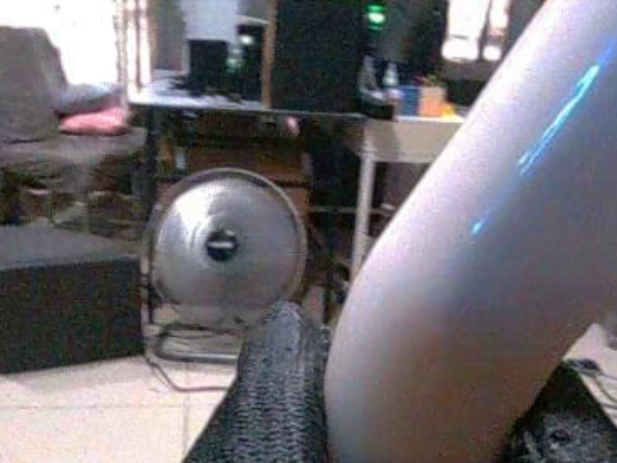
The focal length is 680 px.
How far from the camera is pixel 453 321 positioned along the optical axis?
63 millimetres

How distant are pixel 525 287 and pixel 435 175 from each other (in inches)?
0.62

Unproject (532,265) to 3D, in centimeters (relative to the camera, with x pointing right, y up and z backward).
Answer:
(2.1, -0.3, -6.2)

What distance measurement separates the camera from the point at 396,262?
68 millimetres

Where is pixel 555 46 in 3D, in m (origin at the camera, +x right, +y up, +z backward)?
(0.023, 0.017, -0.065)

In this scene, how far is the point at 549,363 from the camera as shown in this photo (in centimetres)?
6.6

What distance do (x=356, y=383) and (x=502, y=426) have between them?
0.015m

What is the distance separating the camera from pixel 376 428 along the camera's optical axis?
6.7cm

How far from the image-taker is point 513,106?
6.6 centimetres

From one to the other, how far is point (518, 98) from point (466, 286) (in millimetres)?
19

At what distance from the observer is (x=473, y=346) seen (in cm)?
6.3

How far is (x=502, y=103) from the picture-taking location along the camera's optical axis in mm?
67

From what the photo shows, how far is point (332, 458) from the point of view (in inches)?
2.75

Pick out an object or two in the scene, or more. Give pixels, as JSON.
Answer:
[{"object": "bent grip", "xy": [580, 197]}]
